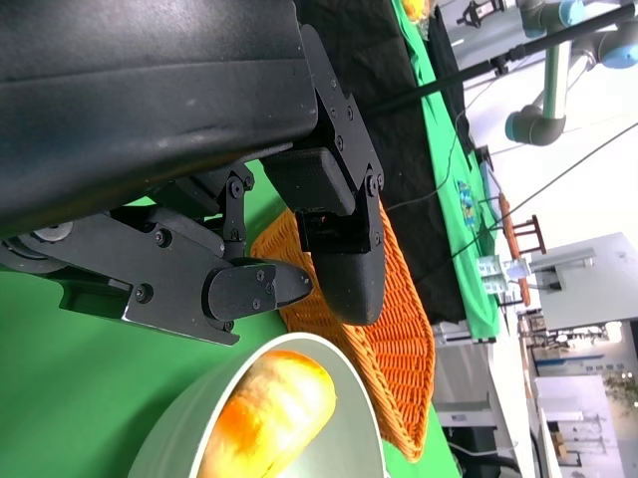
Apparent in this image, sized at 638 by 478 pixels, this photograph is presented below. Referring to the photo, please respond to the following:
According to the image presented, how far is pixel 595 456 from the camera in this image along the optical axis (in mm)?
4144

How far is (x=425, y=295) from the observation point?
1085 mm

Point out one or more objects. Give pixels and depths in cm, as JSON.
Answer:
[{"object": "basket", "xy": [388, 340], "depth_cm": 53.1}]

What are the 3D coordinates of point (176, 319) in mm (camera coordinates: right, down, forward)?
(-36, 19, 93)

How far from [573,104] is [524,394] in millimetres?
1320

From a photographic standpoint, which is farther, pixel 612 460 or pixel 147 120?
pixel 612 460

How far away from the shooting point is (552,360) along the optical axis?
4673 mm

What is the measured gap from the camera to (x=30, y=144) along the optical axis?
0.150 feet

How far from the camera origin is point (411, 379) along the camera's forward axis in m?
0.491

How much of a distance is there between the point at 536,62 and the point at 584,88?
0.293 m

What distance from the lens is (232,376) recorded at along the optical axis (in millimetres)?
198

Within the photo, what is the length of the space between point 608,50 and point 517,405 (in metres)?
1.347

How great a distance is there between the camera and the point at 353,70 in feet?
2.924

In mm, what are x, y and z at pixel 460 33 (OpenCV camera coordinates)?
(485, -750, 1402)

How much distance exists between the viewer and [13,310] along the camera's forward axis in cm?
20.2

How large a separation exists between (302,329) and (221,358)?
0.090 m

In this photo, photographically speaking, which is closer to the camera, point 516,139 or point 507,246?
point 507,246

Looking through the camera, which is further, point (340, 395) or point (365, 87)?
point (365, 87)
